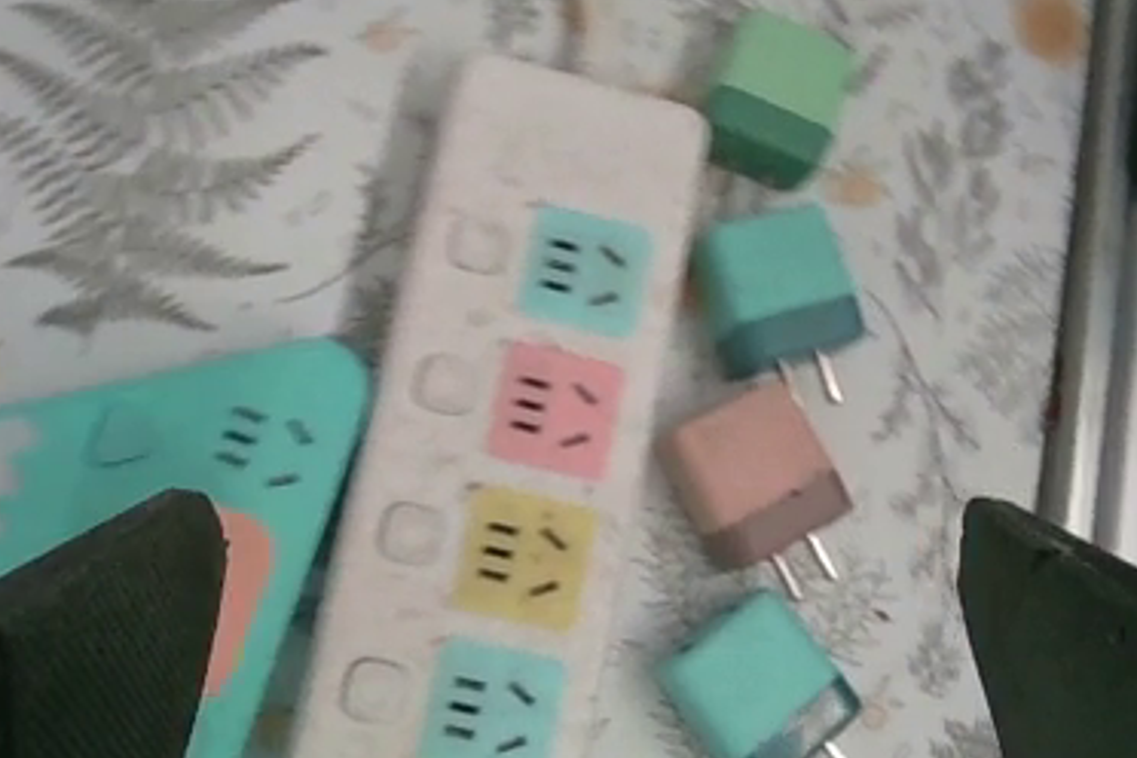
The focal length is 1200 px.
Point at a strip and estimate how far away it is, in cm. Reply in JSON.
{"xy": [499, 646], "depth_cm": 32.0}
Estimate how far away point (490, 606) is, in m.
0.32
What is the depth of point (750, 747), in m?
0.33
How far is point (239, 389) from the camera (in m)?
0.32
